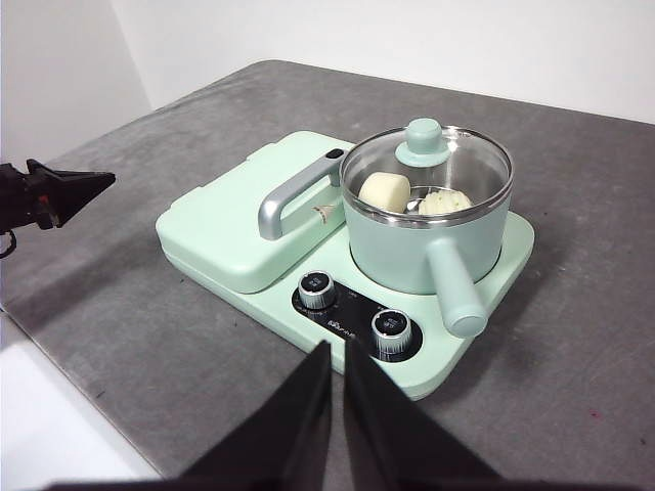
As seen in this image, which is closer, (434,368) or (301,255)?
(434,368)

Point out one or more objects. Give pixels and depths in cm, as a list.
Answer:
- smooth bun (383, 192): 44.4 cm
- ridged bun (445, 203): 42.5 cm
- table (572, 338): 43.6 cm

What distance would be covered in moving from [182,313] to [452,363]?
0.996 ft

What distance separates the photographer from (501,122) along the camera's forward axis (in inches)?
30.01

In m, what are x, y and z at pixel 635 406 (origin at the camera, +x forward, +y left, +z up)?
(0.379, -0.245, -0.133)

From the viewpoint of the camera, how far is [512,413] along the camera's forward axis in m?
0.388

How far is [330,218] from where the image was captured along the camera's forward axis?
498mm

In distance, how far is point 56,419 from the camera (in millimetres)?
438

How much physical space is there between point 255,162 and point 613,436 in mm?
466

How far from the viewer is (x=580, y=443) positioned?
1.190ft

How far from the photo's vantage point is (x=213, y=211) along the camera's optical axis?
51.2 cm

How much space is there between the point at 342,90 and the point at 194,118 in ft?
0.994

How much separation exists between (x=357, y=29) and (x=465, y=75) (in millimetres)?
251

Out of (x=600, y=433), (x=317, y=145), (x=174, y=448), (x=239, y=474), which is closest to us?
(x=239, y=474)

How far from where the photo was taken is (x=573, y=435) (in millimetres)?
368

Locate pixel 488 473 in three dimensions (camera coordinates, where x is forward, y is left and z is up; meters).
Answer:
(0.068, -0.022, -0.034)

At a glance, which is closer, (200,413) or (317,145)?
(200,413)

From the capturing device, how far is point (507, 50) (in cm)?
78.8
